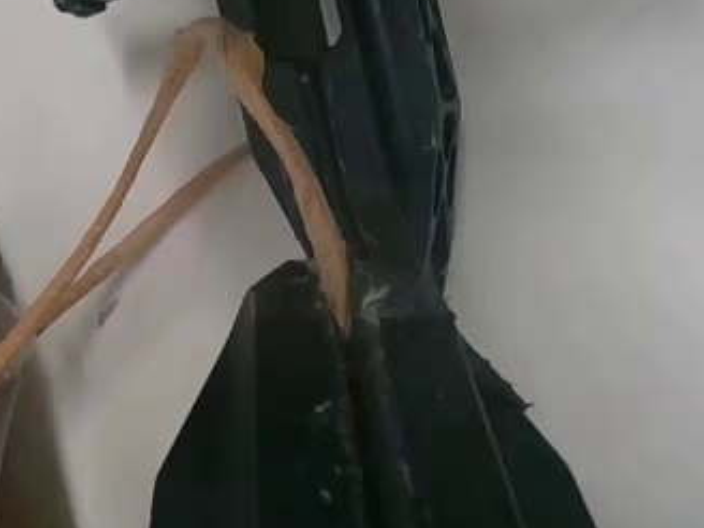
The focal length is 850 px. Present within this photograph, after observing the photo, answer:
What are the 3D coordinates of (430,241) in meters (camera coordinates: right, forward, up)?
(0.011, 0.127, 0.003)

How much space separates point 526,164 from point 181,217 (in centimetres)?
7.0

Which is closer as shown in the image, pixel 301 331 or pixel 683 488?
pixel 301 331

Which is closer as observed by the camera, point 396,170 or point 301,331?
point 301,331

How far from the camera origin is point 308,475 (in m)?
0.063

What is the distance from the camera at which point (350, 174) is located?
12.6 centimetres

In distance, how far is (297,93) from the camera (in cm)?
12.8

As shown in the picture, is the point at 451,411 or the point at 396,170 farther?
the point at 396,170

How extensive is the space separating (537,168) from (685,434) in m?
0.049

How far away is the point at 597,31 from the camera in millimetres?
155

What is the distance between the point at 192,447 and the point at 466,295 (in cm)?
8.4

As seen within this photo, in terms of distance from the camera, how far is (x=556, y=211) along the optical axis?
147mm

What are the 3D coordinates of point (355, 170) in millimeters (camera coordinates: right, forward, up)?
(0, 126, 14)

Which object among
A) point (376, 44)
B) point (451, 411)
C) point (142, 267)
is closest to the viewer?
point (451, 411)

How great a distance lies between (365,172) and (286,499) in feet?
0.233

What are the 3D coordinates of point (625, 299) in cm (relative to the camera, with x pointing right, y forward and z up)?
(4.2, 13.8, -0.5)

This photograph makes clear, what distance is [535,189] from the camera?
14.9 centimetres

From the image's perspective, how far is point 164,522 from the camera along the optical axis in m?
0.063

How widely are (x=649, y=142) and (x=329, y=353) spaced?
9.1 centimetres

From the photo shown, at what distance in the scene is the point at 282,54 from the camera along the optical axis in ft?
0.429

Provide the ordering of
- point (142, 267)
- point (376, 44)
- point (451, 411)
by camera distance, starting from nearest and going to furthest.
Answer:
point (451, 411)
point (376, 44)
point (142, 267)

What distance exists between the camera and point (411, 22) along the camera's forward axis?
124mm

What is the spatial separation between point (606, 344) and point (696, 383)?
0.014 m
